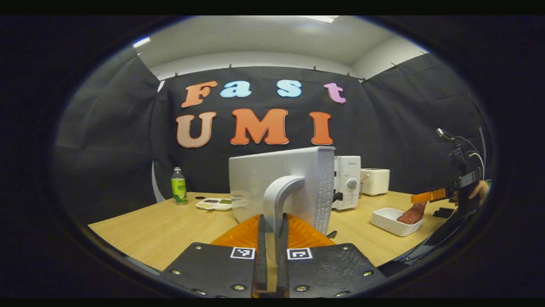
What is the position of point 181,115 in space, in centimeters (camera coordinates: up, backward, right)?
(36.0, -98.8, -72.5)

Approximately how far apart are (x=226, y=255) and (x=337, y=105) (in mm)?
1382

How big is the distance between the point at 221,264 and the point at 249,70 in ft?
4.695

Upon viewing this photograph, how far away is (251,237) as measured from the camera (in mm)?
91

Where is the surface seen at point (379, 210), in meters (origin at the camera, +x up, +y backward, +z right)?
(-0.177, -0.303, 0.302)

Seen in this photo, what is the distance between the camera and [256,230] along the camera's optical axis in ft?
0.333

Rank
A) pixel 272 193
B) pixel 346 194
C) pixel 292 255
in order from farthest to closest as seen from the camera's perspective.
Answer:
pixel 346 194
pixel 272 193
pixel 292 255

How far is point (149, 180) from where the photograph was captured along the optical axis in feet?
2.726

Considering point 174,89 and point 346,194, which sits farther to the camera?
point 174,89

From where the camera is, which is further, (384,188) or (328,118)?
(328,118)

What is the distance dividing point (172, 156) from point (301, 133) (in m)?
1.027

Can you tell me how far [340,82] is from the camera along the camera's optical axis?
1239 millimetres

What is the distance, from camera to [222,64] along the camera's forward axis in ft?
4.848

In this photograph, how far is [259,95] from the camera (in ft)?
3.543

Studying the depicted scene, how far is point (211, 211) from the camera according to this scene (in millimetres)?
491

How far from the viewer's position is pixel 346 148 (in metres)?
1.126

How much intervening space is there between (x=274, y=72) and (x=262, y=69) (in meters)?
0.118
